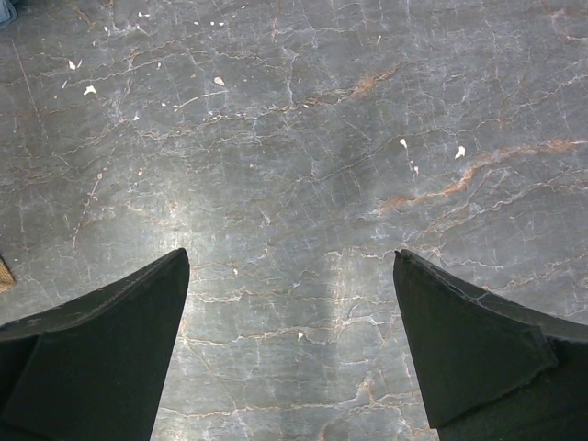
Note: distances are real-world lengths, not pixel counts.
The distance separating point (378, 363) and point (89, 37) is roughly 37.3 centimetres.
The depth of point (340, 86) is 29.3 centimetres.
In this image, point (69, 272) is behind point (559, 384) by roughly 26.1 centimetres.
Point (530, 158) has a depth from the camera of 29.2 centimetres.
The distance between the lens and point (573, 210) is 29.5 centimetres.
